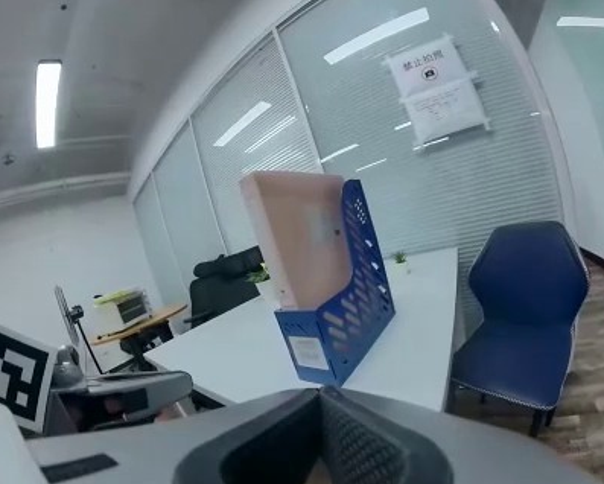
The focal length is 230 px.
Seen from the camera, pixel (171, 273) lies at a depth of 2.768 m.
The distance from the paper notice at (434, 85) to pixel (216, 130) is 1.549 m.
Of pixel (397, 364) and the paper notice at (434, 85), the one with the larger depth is the paper notice at (434, 85).
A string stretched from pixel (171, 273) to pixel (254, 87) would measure 2.368 m.
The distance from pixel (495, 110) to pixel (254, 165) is 1.401 m.
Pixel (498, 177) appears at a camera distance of 0.782 m.
